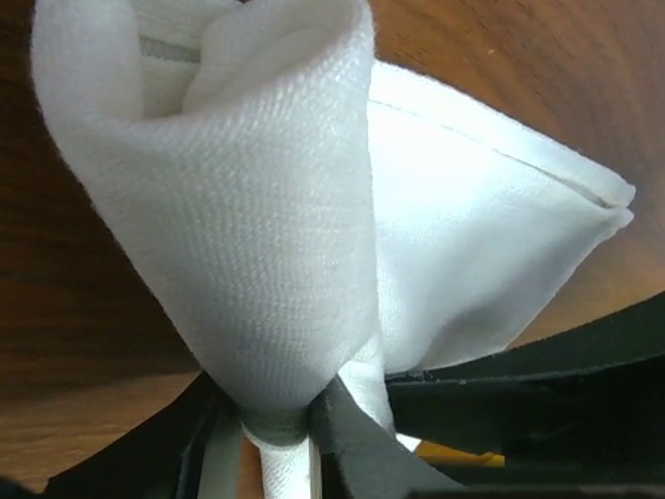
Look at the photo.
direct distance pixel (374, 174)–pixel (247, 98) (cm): 6
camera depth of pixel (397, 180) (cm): 14
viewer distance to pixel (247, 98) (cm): 7
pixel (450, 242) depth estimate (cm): 17
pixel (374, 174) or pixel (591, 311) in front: pixel (374, 174)
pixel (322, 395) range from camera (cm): 11
